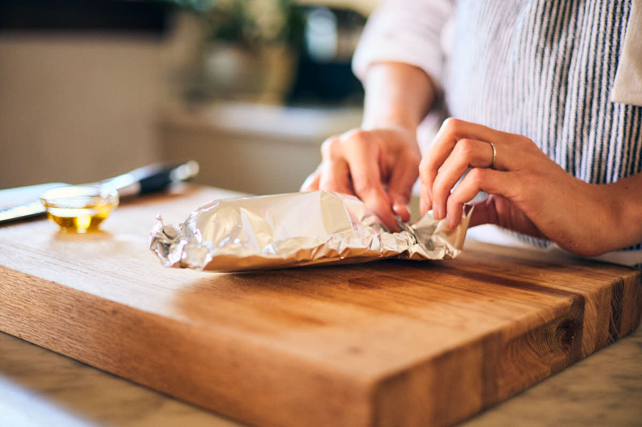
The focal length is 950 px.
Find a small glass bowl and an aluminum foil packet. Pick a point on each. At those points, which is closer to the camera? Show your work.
Small glass bowl: pixel (79, 205), depth ≈ 95.4 cm
Aluminum foil packet: pixel (296, 234), depth ≈ 80.8 cm
Compare the depths: 80.8 < 95.4
Answer: aluminum foil packet
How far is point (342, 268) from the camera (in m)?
0.852
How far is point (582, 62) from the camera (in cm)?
91.6
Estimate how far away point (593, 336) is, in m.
0.811
